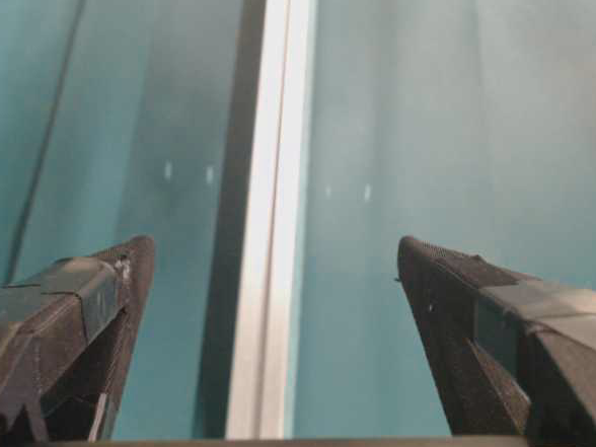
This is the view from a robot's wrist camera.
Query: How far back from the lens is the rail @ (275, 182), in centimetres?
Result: Looks like 43.8 centimetres.
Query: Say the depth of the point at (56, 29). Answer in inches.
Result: 19.3 inches.
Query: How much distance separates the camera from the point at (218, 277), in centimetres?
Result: 44.8 centimetres from the camera.
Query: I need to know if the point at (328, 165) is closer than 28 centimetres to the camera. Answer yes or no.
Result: No
